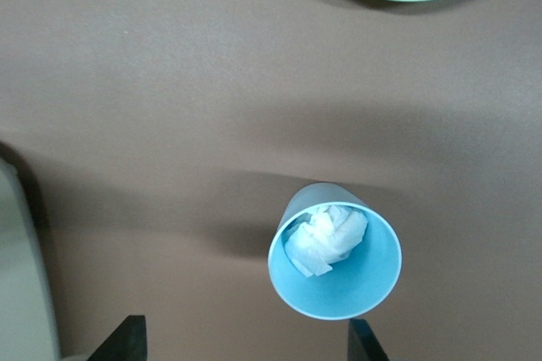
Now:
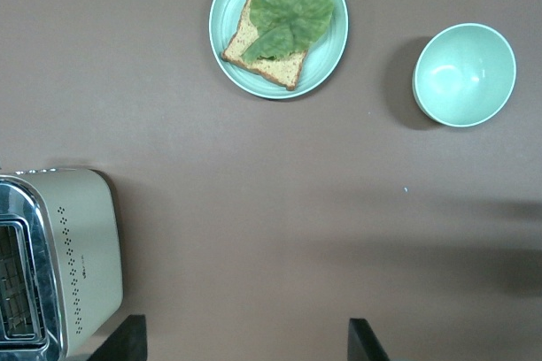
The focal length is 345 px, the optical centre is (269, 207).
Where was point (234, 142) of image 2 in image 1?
[280, 98]
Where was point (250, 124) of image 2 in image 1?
[319, 61]
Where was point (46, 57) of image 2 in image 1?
out of view
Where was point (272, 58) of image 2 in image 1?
out of view
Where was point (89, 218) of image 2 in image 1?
out of view
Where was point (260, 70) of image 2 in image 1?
out of view
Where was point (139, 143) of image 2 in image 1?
[76, 88]
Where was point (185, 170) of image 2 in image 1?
[174, 151]
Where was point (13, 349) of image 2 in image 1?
out of view
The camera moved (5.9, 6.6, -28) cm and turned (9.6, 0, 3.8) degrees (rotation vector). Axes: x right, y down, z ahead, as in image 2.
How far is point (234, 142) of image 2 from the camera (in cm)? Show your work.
Match in image 1: (280, 98)
Lens distortion: small
With the camera's turn undone = (280, 98) rotated by (-9.6, 0, -3.8) degrees = (274, 158)
Shift in x = 274 − 234 = 40 px
Pixels from centre = 274 − 269 = 5 px
Depth = (focal length × move right − pixels from centre × move ahead) ÷ shift = (345 × 5.9 − 5 × (-28)) ÷ 40 = (2035.5 − (-140)) ÷ 40 = 2175.5 ÷ 40 = 54.4 cm
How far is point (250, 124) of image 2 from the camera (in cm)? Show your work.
Match in image 1: (319, 61)
Lens distortion: small
With the camera's turn undone = (319, 61) rotated by (-9.6, 0, -3.8) degrees = (309, 122)
Shift in x = 309 − 250 = 59 px
Pixels from centre = 309 − 269 = 40 px
Depth = (focal length × move right − pixels from centre × move ahead) ÷ shift = (345 × 5.9 − 40 × (-28)) ÷ 59 = (2035.5 − (-1120)) ÷ 59 = 3155.5 ÷ 59 = 53.5 cm
